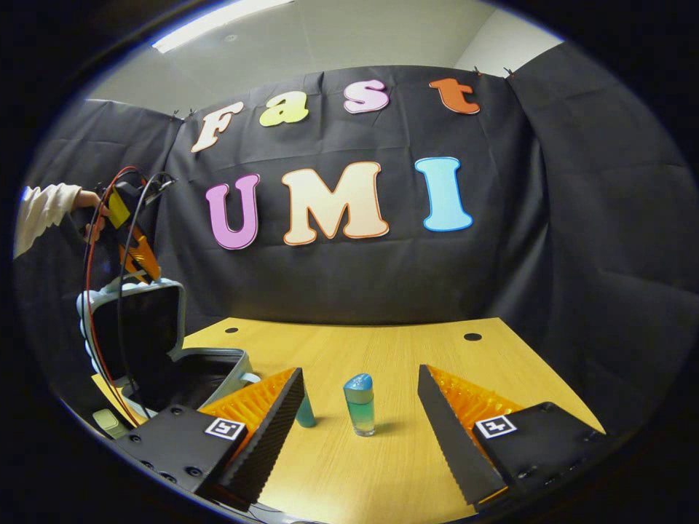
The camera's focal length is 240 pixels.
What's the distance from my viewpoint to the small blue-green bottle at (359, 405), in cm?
About 25.8 centimeters from the camera.
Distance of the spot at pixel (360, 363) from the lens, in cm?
55.0 centimeters, roughly.
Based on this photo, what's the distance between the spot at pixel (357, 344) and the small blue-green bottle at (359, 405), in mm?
Best guess: 407 millimeters.
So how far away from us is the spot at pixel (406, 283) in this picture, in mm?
Around 773 millimeters.
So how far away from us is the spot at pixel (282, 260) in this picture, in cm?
Roughly 83.9 centimeters.
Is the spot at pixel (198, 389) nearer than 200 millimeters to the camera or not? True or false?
False
